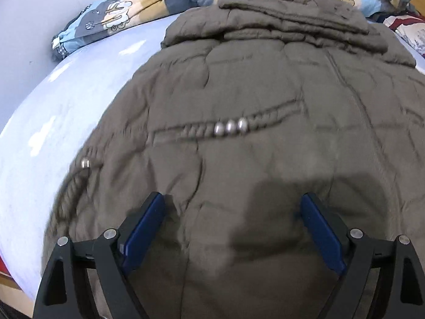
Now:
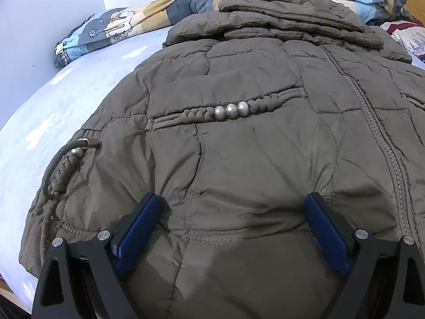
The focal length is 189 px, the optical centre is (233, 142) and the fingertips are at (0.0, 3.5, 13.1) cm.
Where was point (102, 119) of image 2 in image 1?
[103, 136]
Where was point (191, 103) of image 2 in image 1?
[191, 118]
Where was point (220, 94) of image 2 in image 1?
[220, 111]
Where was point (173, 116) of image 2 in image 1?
[173, 131]
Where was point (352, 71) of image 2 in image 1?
[354, 82]
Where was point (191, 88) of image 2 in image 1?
[191, 103]
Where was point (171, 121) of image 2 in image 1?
[172, 138]
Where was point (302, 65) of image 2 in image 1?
[302, 75]
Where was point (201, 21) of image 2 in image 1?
[200, 21]
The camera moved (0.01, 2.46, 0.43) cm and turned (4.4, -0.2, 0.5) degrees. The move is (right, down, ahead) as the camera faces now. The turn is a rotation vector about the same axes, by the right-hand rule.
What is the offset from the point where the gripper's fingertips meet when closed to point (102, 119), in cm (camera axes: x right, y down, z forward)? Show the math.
In image 1: (103, 136)
Lens distortion: too large to triangulate
Depth by eye ~ 13.9 cm
Right of the camera ~ -11.9 cm
Down from the camera ~ -2.1 cm
Offset = (right, down, depth) - fingertips = (-11.9, -2.1, 13.9) - (0.0, 3.5, 13.1) = (-11.9, -5.6, 0.8) cm
Would the fingertips close on that exact spot? no
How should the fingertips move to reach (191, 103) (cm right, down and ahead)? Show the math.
In image 1: (191, 118)
Lens distortion: small
Corrected for the turn = (191, 118) rotated by (-4.4, 0.2, -0.5) degrees = (192, 133)
Disparity in y = 133 - 103 = 30 px
Pixels from centre = 133 - 142 = -9 px
Depth = (focal length * move down - pixels from centre * move ahead) / disparity = (189 * 2.46 - (-9) * 0.43) / 30 = (464.94 - (-3.87)) / 30 = 468.81 / 30 = 15.6 cm
Right of the camera ~ -3.6 cm
Down from the camera ~ -3.4 cm
Offset = (right, down, depth) - fingertips = (-3.6, -3.4, 15.6) - (0.0, 3.5, 13.1) = (-3.6, -6.9, 2.5) cm
Would the fingertips close on that exact spot? no
